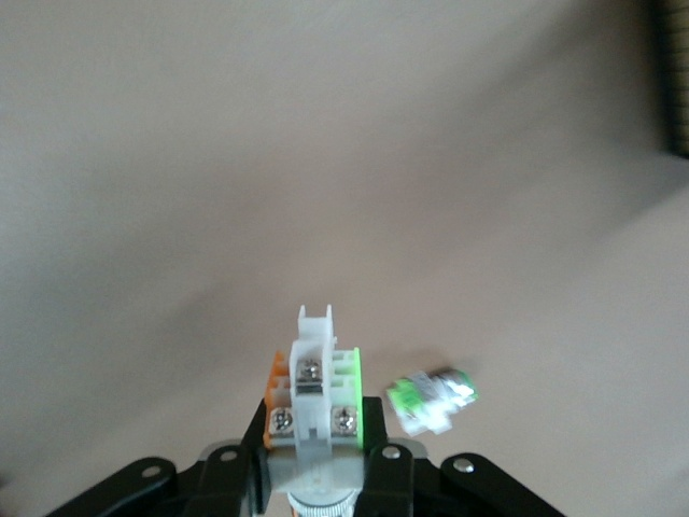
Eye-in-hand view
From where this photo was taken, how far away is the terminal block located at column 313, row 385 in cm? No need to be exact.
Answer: It's about 13 cm away.
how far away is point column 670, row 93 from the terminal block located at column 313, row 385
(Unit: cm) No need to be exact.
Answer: Looks like 32 cm.
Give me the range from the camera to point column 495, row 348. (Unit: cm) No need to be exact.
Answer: Roughly 35 cm from the viewpoint.
